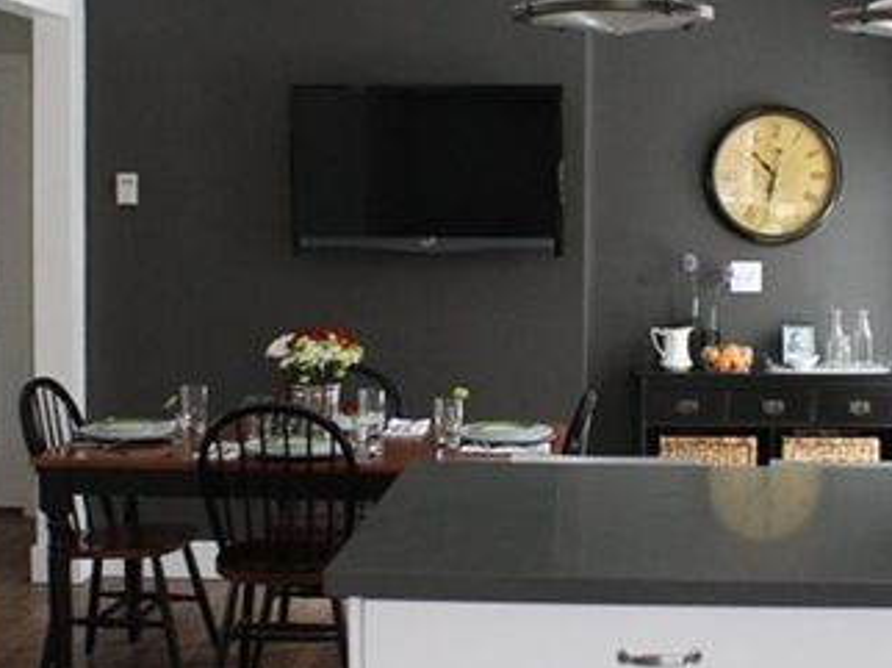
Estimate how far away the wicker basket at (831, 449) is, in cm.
604.7
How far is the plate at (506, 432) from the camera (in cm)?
468.0
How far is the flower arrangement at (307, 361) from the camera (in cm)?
455.5
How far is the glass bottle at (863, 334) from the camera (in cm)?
638.3
